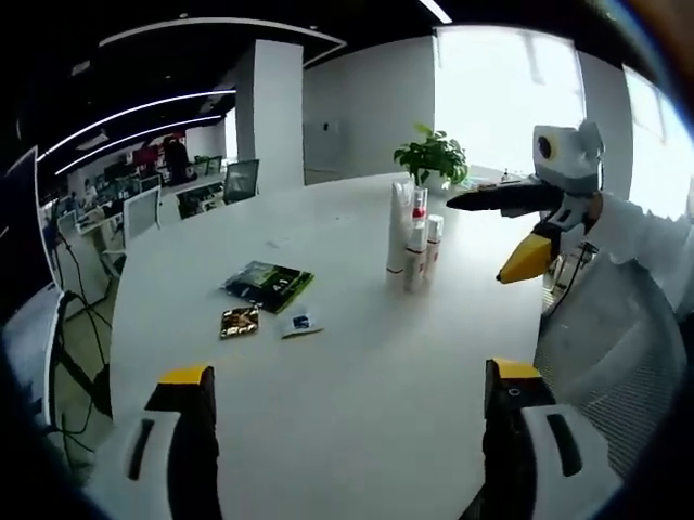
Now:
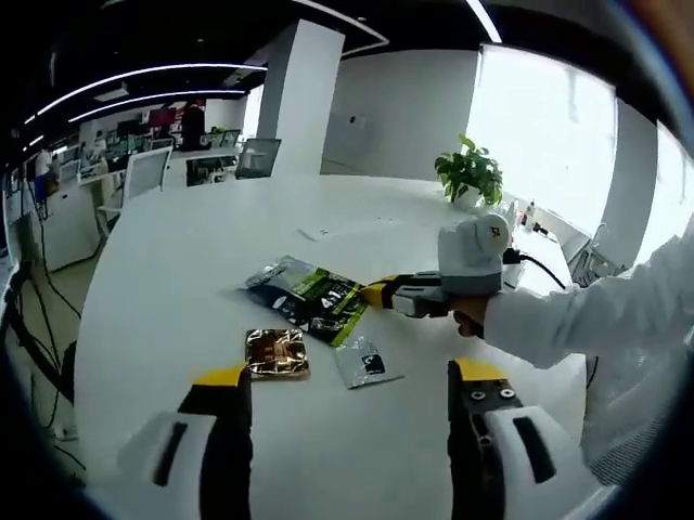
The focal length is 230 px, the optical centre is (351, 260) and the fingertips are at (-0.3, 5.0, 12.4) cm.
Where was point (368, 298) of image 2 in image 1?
[308, 280]
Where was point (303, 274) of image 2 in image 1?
[263, 271]
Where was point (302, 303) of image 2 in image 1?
[260, 290]
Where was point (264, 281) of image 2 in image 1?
[236, 280]
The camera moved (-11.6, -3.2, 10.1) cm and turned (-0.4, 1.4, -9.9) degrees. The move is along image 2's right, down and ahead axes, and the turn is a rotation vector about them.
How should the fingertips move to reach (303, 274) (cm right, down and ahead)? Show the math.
In image 1: (263, 271)
Lens distortion: too large to triangulate
Depth ≈ 33.0 cm
Right of the camera ≈ -7.1 cm
Down from the camera ≈ 2.1 cm
Offset = (right, down, depth) - fingertips = (-7.1, 2.1, 33.0) - (-0.3, 5.0, 12.4) = (-6.8, -2.9, 20.6) cm
Between the fingers? no
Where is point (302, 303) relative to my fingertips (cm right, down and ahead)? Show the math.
In image 1: (260, 290)
Lens distortion: too large to triangulate
Depth ≈ 27.7 cm
Right of the camera ≈ -6.0 cm
Down from the camera ≈ 5.3 cm
Offset = (right, down, depth) - fingertips = (-6.0, 5.3, 27.7) - (-0.3, 5.0, 12.4) = (-5.7, 0.3, 15.3) cm
Between the fingers? no
